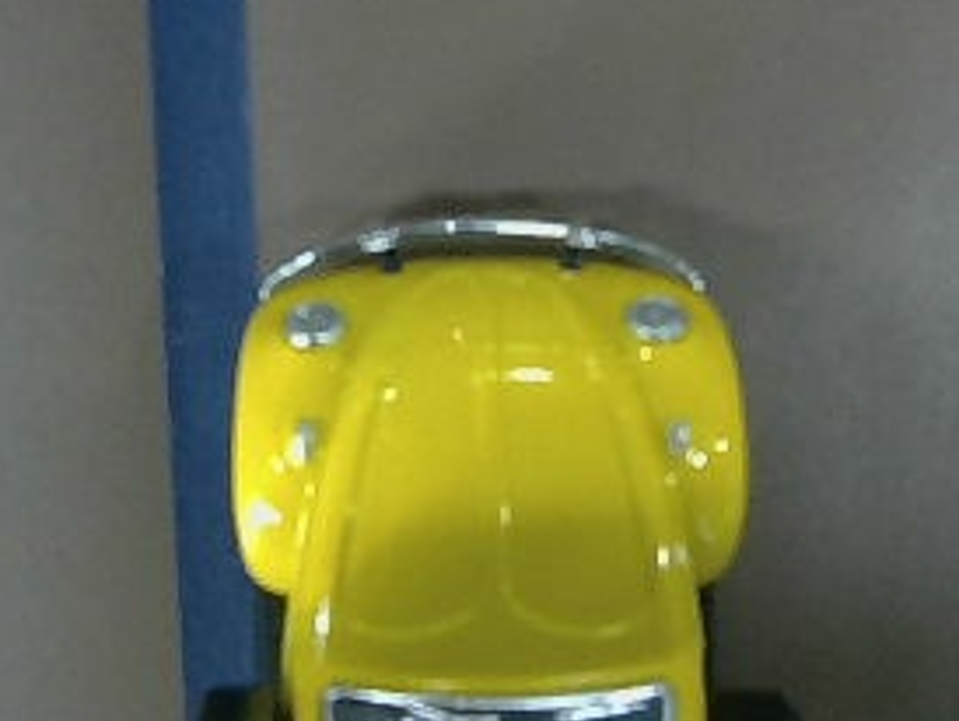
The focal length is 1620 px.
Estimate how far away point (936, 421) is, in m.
0.169
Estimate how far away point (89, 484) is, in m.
0.171
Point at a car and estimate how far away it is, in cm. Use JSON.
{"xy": [484, 407], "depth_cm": 14.4}
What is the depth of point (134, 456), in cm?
17.1
